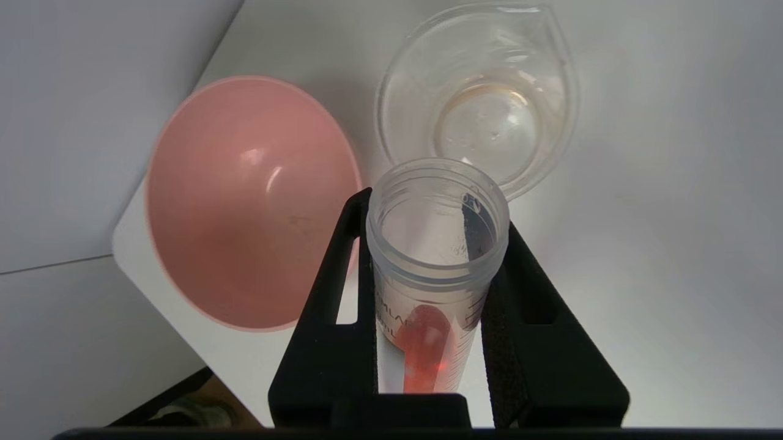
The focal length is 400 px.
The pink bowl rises 2.8 in from the table.
